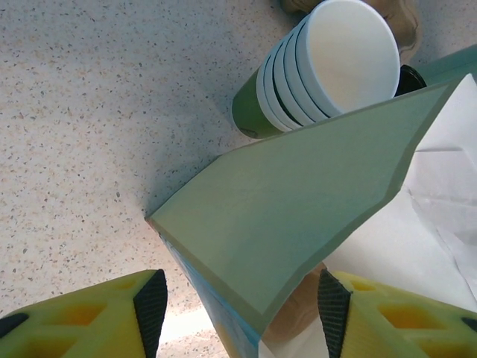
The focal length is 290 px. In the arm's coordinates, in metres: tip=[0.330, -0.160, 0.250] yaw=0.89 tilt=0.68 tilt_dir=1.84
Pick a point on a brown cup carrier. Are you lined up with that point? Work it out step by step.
Brown cup carrier: at (399, 14)
Spot straight below the gripper: (242, 285)
Gap right in the picture: about 0.270 m
Gap up in the picture: about 0.248 m
Picture right, in the arm's axes = (cos(yaw), sin(yaw)) = (cos(0.89), sin(0.89)) = (0.629, 0.777)
Picture up, in the arm's axes = (-sin(yaw), cos(yaw)) = (-0.777, 0.629)
Move = gap right * picture right + gap up * picture up = 0.270 * (0.629, 0.777) + 0.248 * (-0.777, 0.629) = (-0.023, 0.366) m
New position = tip + move = (0.330, -0.160) + (-0.023, 0.366) = (0.307, 0.206) m
Distance to move = sqrt((-0.023)^2 + 0.366^2) = 0.367 m
Lined up (within 0.02 m)? 0.367 >= 0.02, so no
